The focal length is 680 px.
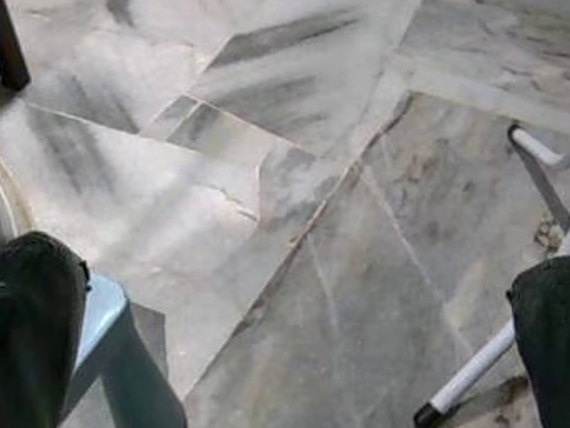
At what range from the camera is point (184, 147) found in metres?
1.119

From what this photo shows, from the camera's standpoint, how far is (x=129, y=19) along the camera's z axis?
1.356 metres

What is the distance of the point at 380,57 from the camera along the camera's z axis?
1.301m

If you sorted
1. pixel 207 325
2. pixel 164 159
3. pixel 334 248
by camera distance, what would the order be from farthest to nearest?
1. pixel 164 159
2. pixel 334 248
3. pixel 207 325

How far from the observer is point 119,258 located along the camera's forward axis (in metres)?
0.961

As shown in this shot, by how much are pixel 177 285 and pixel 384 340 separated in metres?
0.294

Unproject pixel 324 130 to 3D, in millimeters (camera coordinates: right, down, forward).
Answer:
(65, -139, 1161)

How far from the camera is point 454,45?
1.339 m

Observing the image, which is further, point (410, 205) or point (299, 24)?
point (299, 24)

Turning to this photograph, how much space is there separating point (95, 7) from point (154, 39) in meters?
0.168

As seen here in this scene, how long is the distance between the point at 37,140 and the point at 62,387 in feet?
3.626

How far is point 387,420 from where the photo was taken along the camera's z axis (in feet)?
2.713

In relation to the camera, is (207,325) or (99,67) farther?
(99,67)

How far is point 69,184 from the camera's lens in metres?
1.053

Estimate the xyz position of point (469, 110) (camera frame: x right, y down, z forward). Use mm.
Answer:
(320, -178, 1211)

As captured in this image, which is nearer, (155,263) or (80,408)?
(80,408)

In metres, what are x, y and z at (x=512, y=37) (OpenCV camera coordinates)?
(0.440, -0.341, 1.363)

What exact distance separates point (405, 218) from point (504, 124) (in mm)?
294

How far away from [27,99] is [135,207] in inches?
13.23

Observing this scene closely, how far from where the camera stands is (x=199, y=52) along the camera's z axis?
1.290 m

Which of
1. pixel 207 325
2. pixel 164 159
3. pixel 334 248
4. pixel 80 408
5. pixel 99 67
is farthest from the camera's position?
pixel 99 67

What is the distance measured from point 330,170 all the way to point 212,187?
19.2cm

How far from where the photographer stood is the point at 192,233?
39.30 inches
